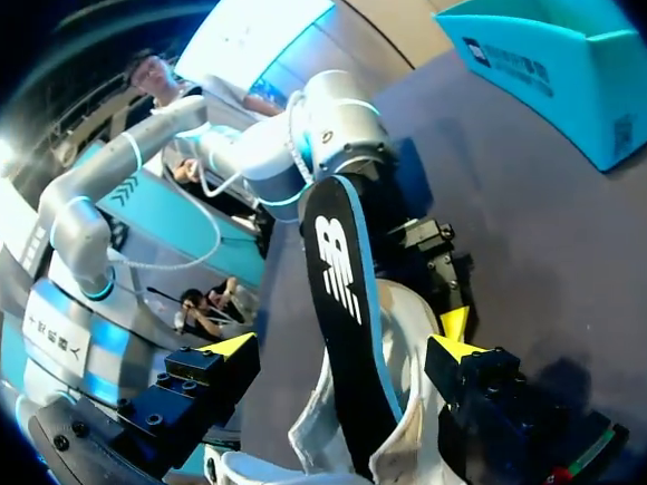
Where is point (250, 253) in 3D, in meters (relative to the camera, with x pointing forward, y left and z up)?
(2.631, 0.847, -0.123)

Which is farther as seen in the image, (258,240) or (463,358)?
(258,240)

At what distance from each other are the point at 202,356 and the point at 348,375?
83 millimetres

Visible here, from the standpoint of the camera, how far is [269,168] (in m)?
0.29

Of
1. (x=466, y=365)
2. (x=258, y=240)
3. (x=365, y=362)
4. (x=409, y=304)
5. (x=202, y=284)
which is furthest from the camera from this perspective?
(x=258, y=240)

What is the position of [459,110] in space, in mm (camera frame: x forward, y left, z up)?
(297, -217, 223)

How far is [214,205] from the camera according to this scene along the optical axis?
2.60 meters

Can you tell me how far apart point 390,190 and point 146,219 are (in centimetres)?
256.6

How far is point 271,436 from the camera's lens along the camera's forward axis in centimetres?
27.7

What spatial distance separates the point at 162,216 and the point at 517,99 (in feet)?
8.88

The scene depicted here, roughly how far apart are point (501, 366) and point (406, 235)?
13.4 centimetres

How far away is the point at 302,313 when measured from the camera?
36.9cm

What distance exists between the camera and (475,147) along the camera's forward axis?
244mm

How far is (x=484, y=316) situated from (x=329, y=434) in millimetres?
160

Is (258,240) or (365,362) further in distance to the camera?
(258,240)

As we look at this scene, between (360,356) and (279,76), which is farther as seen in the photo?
(279,76)

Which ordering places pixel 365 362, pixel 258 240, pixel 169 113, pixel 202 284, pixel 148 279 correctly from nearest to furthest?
pixel 365 362
pixel 169 113
pixel 148 279
pixel 202 284
pixel 258 240

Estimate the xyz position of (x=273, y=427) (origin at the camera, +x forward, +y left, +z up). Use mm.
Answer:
(285, 87, -293)

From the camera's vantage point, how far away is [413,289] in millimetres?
175

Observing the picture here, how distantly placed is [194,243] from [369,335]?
98.79 inches

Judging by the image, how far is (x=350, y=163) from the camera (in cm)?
21.8

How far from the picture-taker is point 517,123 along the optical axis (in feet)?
0.65

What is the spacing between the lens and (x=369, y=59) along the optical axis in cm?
127.6
